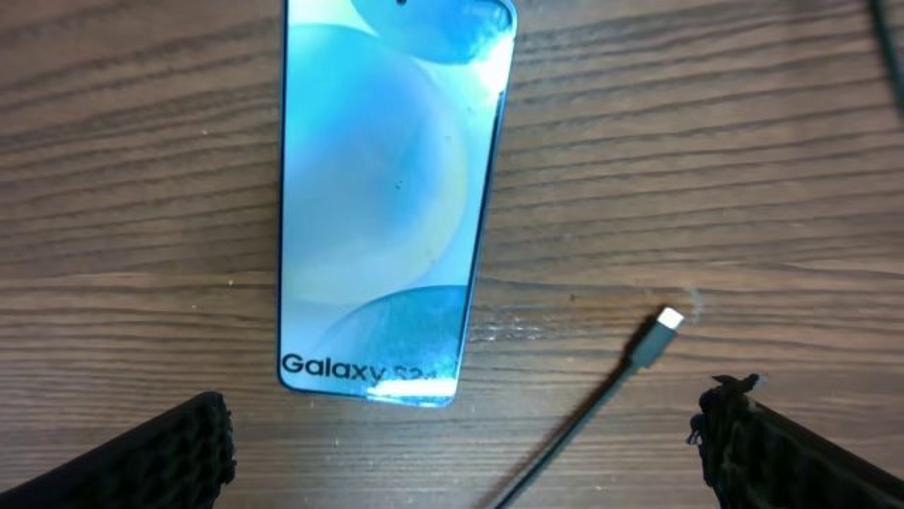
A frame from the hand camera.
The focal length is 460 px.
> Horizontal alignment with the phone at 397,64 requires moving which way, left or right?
left
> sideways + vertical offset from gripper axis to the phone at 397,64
left 1.8 centimeters, up 6.2 centimeters
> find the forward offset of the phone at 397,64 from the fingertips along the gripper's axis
approximately 9.5 centimeters
